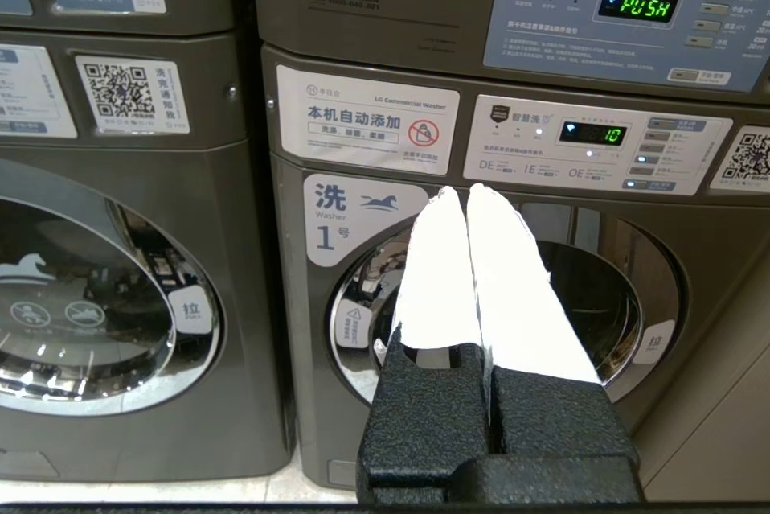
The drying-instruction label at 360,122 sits 0.560 meters from the camera.
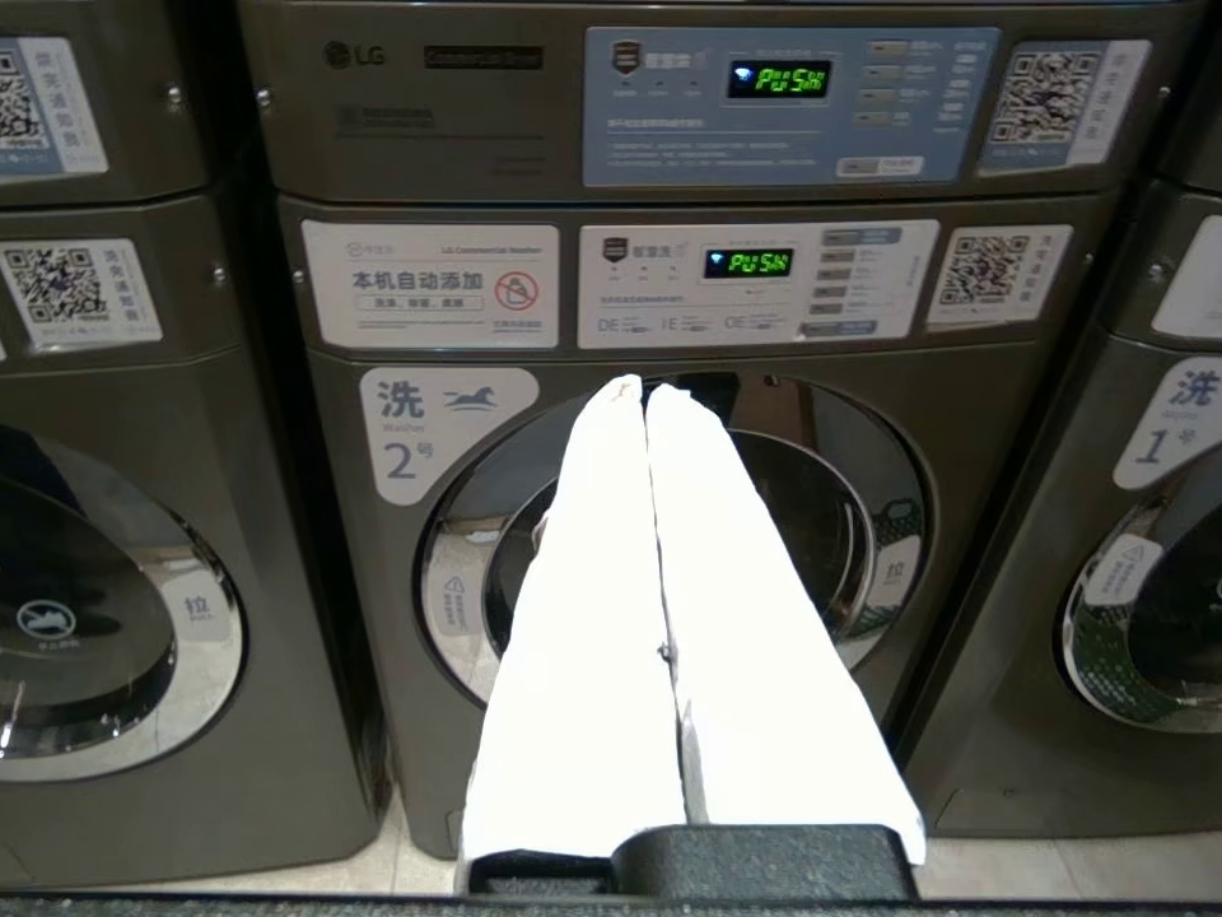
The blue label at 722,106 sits 0.566 meters from the camera.
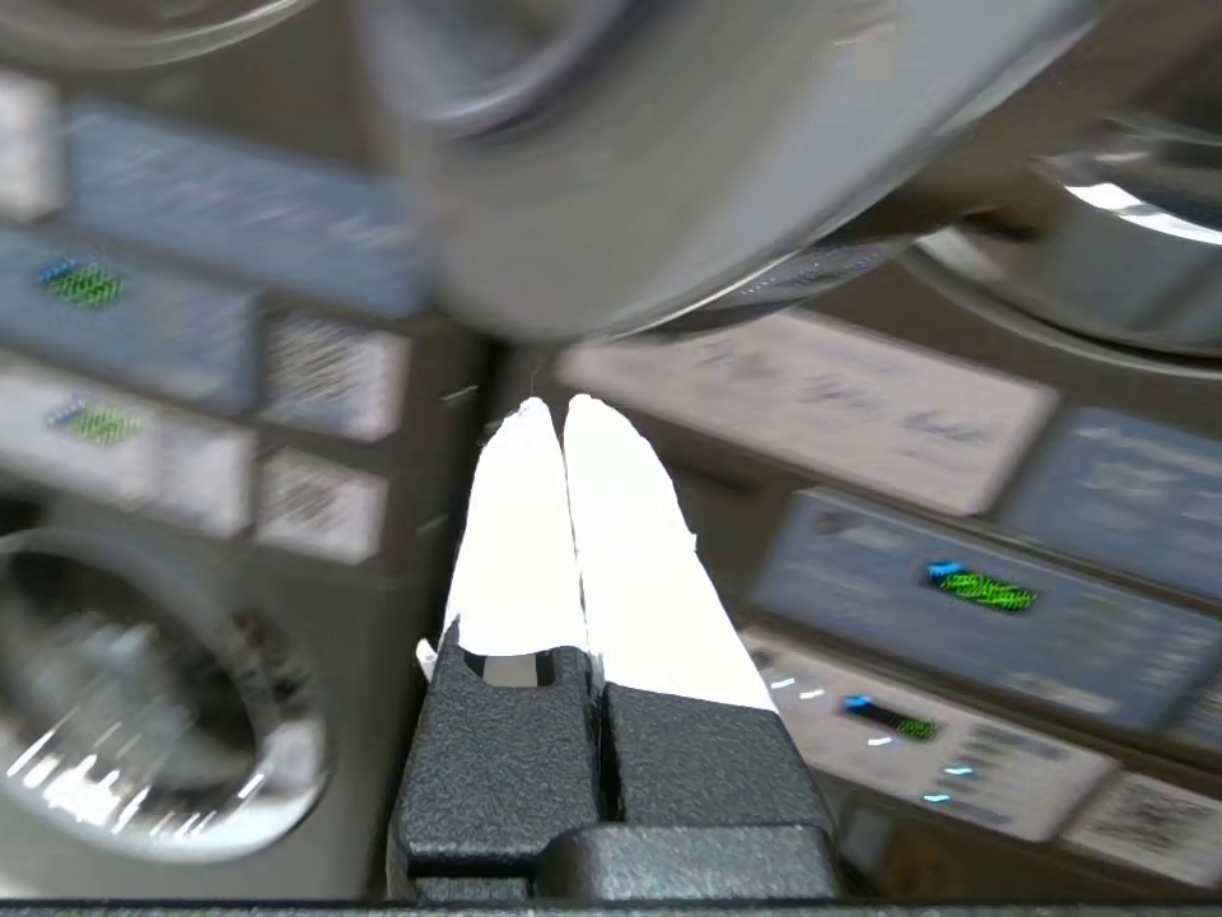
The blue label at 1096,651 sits 0.549 meters from the camera.
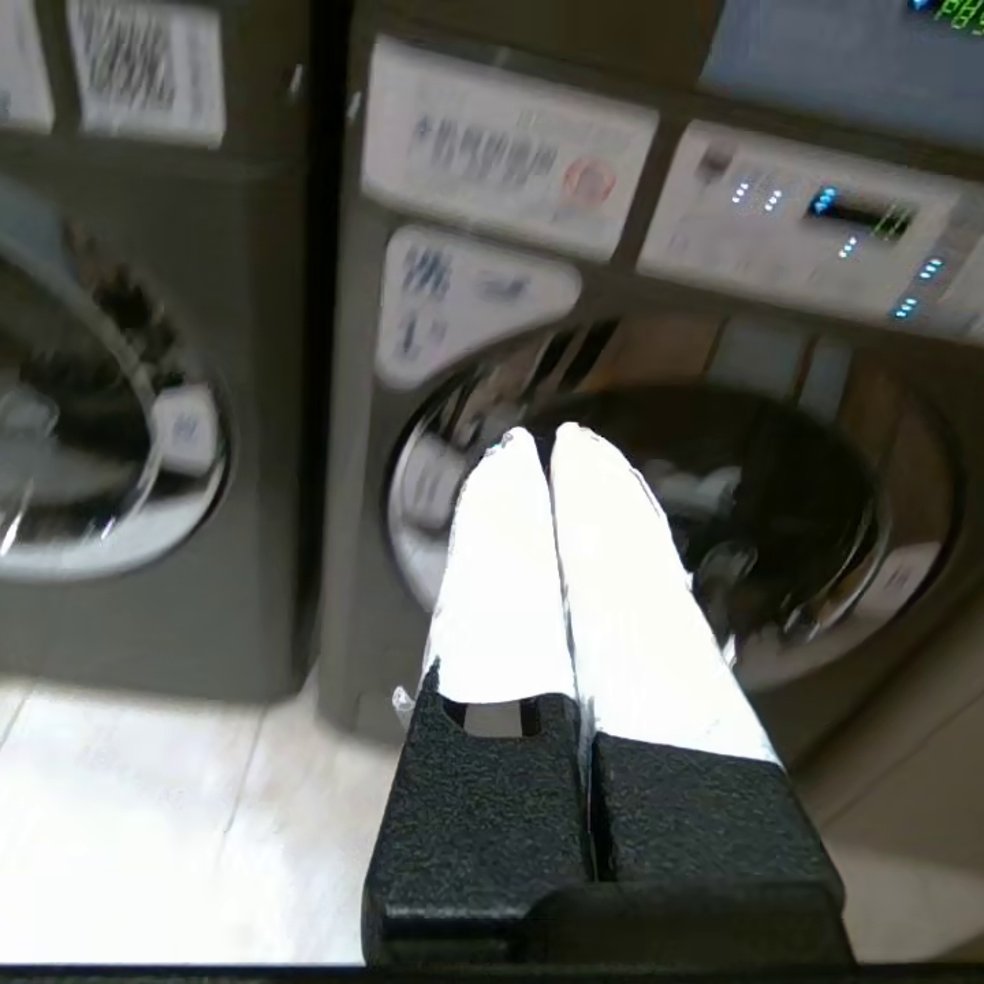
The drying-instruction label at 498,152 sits 0.600 meters from the camera.
